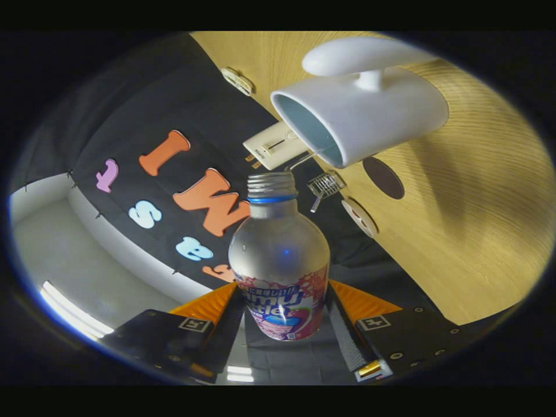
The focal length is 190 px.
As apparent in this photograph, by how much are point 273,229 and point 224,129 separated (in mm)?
804

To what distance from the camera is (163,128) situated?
69.4 centimetres

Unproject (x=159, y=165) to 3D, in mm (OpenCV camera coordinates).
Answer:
(-578, -249, 779)

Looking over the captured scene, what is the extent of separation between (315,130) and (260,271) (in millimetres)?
110

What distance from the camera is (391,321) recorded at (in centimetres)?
6.0

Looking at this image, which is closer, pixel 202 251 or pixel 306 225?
pixel 306 225

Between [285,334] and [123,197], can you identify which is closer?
[285,334]

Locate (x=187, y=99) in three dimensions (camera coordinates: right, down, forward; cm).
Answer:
(-40.7, -57.3, 64.9)

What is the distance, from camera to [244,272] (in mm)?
99

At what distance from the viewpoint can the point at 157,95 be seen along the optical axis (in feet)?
1.979

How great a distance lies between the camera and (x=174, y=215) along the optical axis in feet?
3.028

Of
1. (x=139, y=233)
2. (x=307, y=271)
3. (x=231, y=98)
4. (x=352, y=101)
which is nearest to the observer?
(x=352, y=101)

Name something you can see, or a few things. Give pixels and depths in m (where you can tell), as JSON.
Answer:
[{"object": "white cup", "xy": [366, 109], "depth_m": 0.064}, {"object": "dark round coaster", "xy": [383, 178]}, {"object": "clear plastic bottle", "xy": [279, 255]}, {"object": "wooden table", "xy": [470, 232]}]

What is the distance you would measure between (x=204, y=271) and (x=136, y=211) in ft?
2.092

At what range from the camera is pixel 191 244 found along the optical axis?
1.028m

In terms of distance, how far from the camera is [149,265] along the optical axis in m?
1.283

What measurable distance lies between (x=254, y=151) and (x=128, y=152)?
75.8 cm

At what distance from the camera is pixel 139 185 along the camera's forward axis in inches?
31.70
